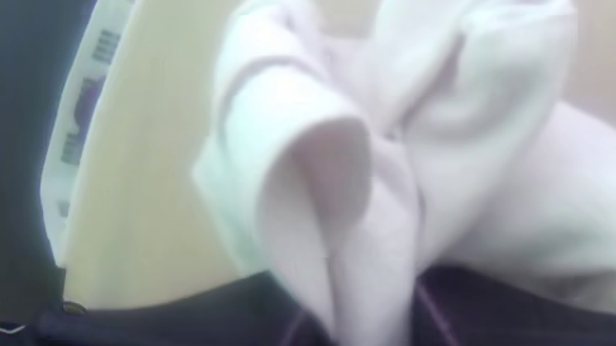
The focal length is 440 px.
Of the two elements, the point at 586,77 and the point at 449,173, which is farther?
the point at 586,77

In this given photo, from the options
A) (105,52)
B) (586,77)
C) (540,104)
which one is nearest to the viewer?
(540,104)

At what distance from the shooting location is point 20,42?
1.146 metres

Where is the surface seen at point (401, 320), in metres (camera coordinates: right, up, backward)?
(0.016, -0.027, -0.074)

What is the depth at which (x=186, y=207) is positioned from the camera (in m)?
0.430

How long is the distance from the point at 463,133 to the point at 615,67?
168 mm

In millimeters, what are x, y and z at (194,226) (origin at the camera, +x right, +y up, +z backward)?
(-112, -53, -416)

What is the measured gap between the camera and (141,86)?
57.8 cm

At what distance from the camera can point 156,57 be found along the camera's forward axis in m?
0.560

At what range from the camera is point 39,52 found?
47.03 inches

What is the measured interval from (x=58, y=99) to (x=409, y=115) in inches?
55.75

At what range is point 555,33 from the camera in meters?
0.074

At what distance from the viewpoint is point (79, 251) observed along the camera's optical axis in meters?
0.673

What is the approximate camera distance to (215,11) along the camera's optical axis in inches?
18.43

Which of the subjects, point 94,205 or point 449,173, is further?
point 94,205

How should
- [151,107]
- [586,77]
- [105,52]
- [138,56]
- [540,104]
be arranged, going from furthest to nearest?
[105,52] > [138,56] > [151,107] > [586,77] > [540,104]

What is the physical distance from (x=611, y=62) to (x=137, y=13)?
68.3cm

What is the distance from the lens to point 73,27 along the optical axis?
1263 mm

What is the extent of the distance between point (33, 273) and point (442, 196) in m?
1.428

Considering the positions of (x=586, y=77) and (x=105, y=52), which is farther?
(x=105, y=52)

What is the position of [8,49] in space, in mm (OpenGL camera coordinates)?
(-988, 366, -1119)

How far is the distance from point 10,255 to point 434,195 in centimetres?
144.9

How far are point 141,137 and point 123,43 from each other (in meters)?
0.225
